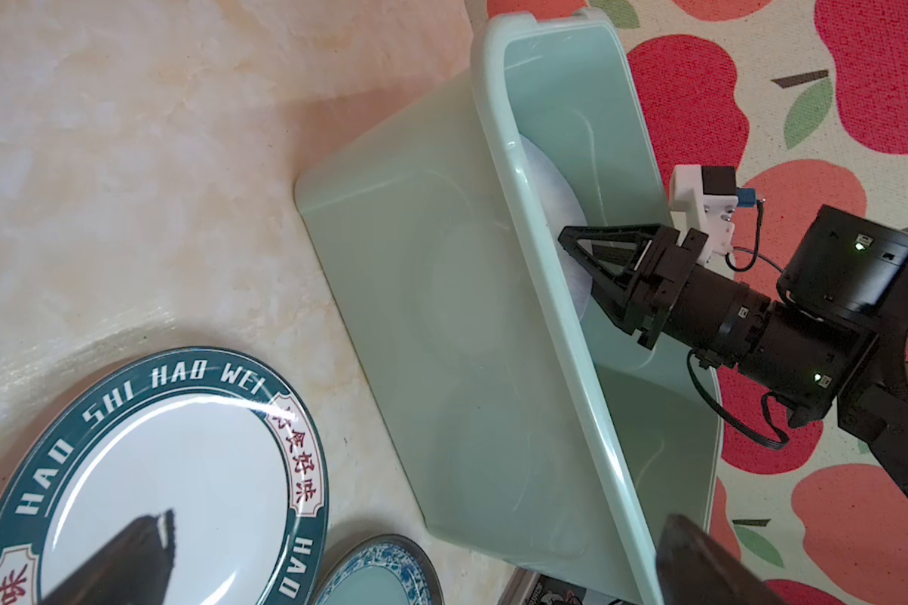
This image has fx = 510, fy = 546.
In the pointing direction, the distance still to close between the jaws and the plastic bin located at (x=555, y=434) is 15.3 centimetres.
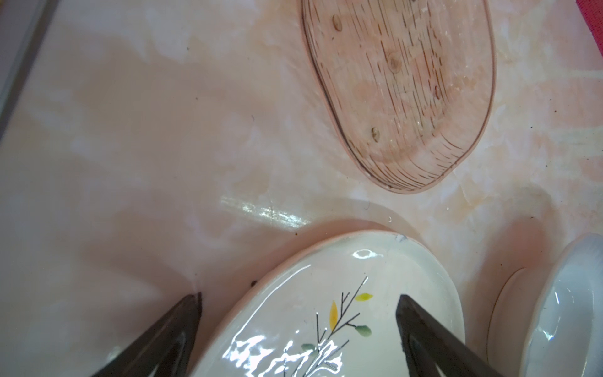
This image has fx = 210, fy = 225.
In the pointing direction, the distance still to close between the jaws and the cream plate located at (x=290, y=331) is 0.5 centimetres.
